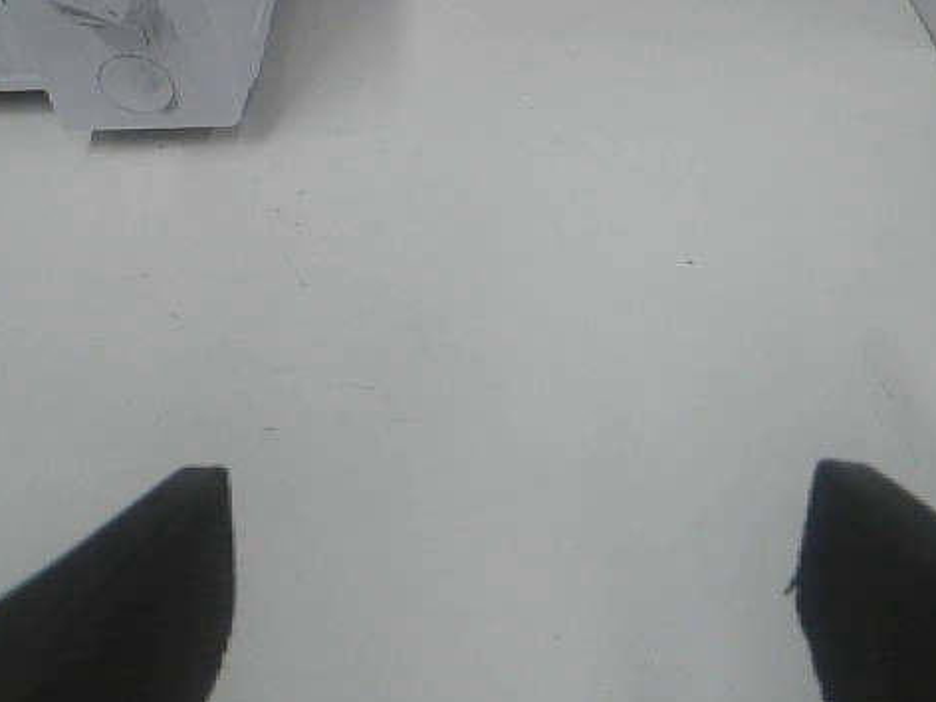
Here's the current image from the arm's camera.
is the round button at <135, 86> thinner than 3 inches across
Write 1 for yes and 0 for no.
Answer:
1
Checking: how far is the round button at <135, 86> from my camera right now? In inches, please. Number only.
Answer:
19.8
